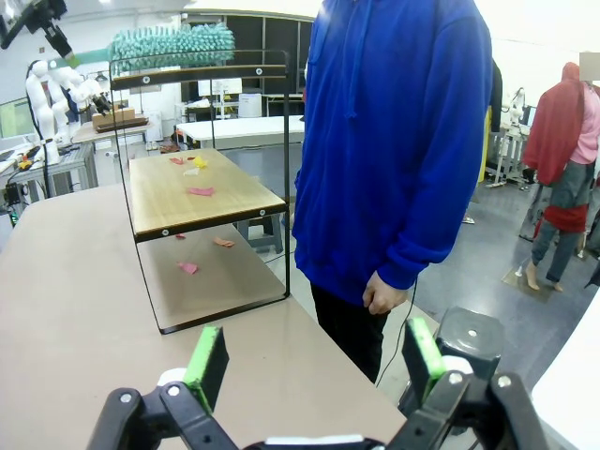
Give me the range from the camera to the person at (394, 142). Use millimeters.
I'd estimate 525 mm.
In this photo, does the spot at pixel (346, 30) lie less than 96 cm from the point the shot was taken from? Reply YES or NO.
YES
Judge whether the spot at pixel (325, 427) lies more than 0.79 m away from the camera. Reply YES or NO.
NO
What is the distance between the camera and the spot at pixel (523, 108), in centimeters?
Its depth is about 377.5 cm.
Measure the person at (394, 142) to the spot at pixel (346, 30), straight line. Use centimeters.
Just about 24.5 cm.
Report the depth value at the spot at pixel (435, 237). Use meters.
0.512 m, roughly.
